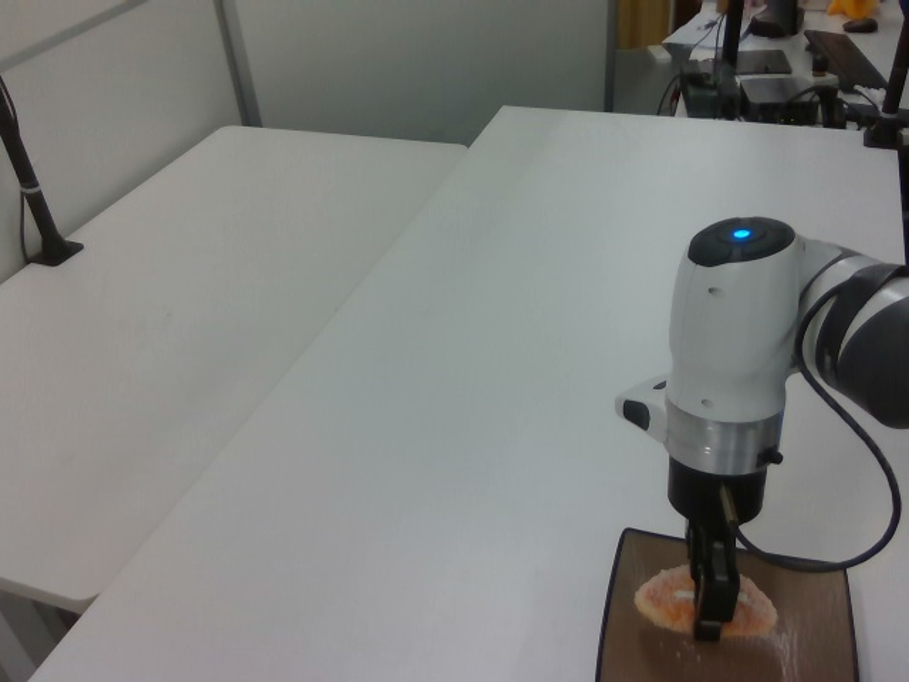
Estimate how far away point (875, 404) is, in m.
0.579
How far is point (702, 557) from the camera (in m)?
0.700
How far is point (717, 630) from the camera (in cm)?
72.4
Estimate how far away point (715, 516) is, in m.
0.674
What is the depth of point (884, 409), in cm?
58.0
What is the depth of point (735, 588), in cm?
66.6
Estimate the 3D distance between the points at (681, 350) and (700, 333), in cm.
2.6
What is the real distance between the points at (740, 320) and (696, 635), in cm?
30.6
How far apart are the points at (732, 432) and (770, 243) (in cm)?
14.0
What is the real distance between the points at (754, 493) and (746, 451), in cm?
5.3
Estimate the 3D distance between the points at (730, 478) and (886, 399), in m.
0.141
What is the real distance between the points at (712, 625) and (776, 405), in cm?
21.2
